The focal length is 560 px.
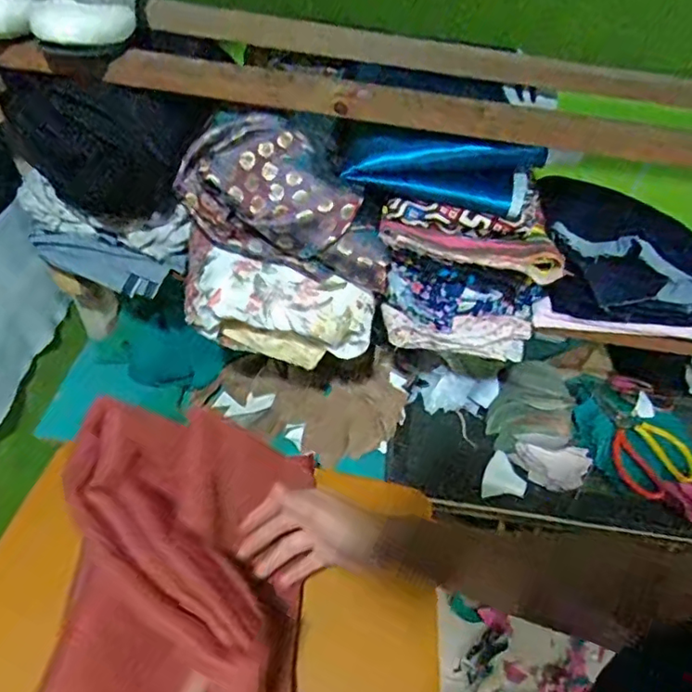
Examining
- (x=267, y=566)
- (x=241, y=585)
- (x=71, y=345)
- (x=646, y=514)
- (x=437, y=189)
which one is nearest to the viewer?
(x=241, y=585)

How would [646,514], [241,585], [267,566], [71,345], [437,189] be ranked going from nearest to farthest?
1. [241,585]
2. [267,566]
3. [437,189]
4. [646,514]
5. [71,345]

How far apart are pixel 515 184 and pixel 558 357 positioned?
479mm

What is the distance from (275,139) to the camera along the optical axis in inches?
21.72

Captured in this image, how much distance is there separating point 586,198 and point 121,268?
24.17 inches

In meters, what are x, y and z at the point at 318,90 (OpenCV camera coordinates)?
(-0.026, -0.240, 0.529)

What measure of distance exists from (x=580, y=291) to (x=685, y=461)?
0.386 metres

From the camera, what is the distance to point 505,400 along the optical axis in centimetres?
87.1

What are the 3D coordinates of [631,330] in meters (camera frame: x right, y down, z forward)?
(0.345, -0.018, 0.682)

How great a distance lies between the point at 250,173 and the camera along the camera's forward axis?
0.546 m

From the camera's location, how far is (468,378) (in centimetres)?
89.9

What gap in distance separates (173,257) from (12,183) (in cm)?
22.9

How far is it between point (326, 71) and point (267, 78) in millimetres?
178

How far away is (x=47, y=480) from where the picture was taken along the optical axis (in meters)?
0.736

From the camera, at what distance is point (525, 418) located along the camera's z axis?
85.9 centimetres

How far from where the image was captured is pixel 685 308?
637 millimetres

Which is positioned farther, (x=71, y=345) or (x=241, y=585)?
(x=71, y=345)

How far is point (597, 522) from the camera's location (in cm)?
78.9

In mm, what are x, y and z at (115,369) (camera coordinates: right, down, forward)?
(-377, 39, 923)

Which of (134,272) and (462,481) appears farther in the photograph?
(462,481)

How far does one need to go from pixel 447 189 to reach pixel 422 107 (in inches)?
3.36

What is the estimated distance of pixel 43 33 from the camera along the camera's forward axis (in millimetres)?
480

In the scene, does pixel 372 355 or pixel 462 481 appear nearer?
pixel 462 481
